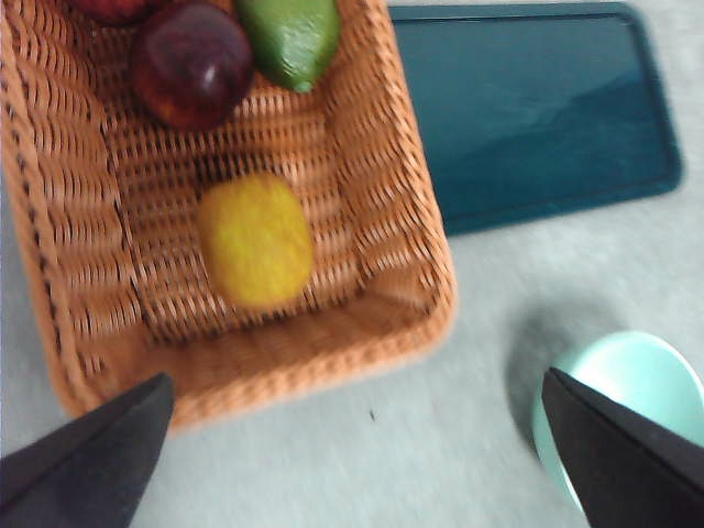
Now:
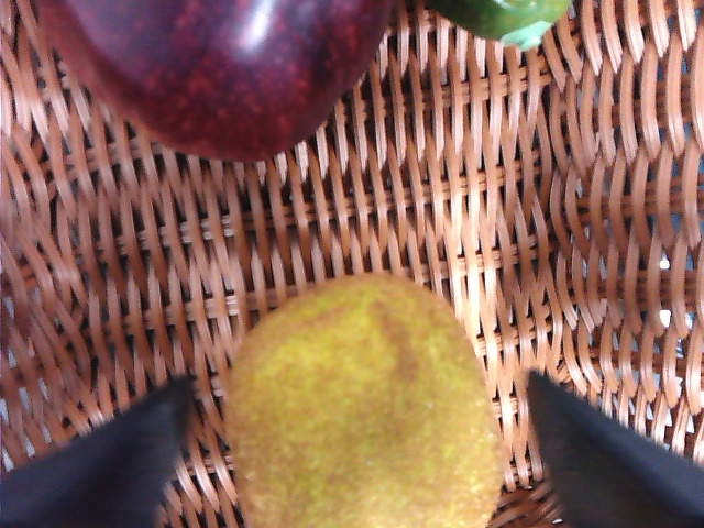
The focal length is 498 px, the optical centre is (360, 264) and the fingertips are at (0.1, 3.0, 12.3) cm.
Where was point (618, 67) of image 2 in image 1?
[353, 102]
